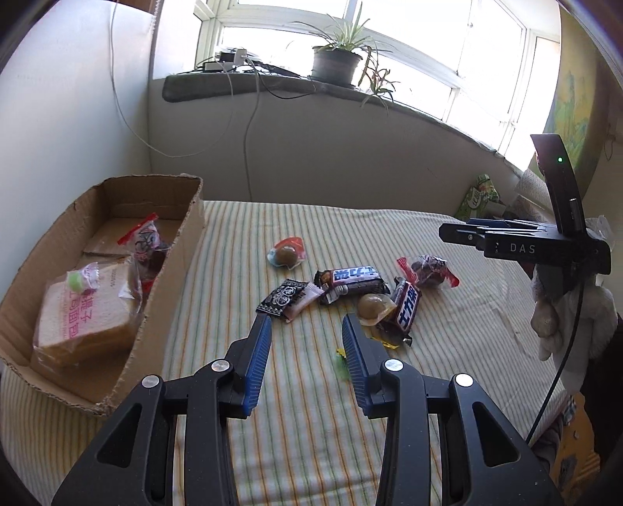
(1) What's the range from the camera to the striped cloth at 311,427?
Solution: Approx. 140 mm
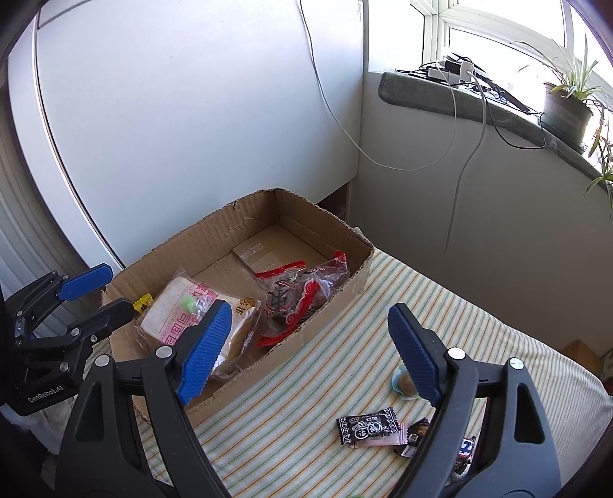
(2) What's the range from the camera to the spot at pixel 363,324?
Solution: Approx. 227 mm
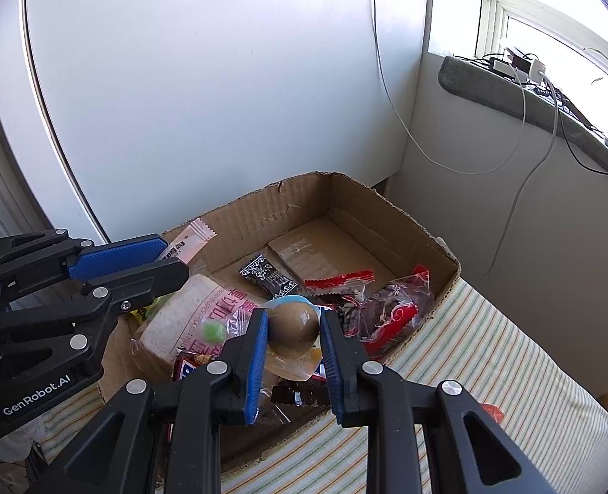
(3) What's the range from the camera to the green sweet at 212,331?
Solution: Approx. 151 mm
